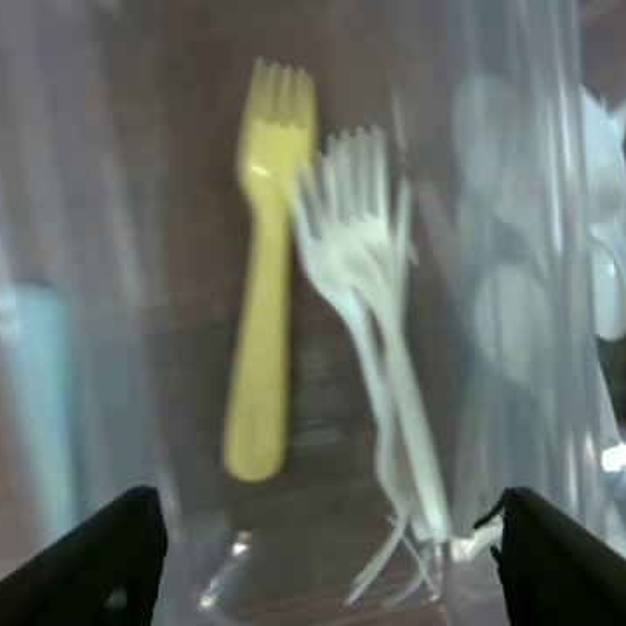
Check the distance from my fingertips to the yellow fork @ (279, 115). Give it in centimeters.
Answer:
16.4
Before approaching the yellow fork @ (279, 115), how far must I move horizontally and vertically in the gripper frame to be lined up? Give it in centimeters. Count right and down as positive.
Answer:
-2.1, -4.5
